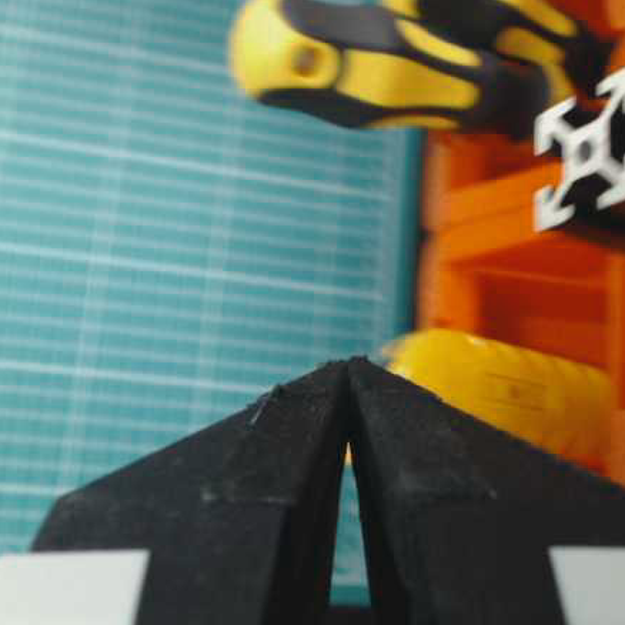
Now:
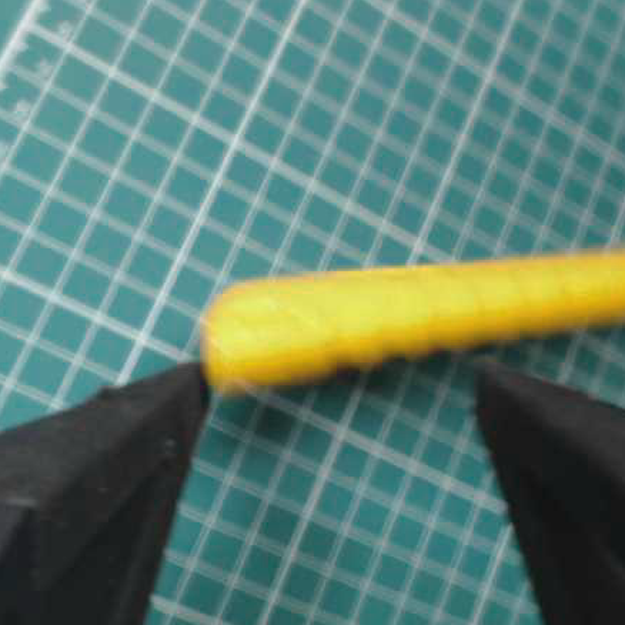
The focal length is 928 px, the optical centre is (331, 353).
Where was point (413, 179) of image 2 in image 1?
out of view
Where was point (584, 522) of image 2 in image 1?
on the gripper
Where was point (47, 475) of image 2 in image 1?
on the gripper
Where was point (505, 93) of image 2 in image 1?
out of view
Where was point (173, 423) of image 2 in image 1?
on the gripper
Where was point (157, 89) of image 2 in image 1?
out of view
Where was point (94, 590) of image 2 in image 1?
on the gripper
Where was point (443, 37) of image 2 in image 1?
out of view
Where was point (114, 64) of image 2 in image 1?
out of view
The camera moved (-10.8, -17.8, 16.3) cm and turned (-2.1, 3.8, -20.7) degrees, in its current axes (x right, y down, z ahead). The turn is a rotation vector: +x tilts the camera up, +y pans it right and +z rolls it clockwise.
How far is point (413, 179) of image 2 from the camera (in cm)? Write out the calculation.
Same point in image 1: out of view, so can't triangulate
Depth ≈ 21.8 cm
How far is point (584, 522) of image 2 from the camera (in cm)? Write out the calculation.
Same point in image 1: it moves with the camera, so can't triangulate
Depth ≈ 11.6 cm
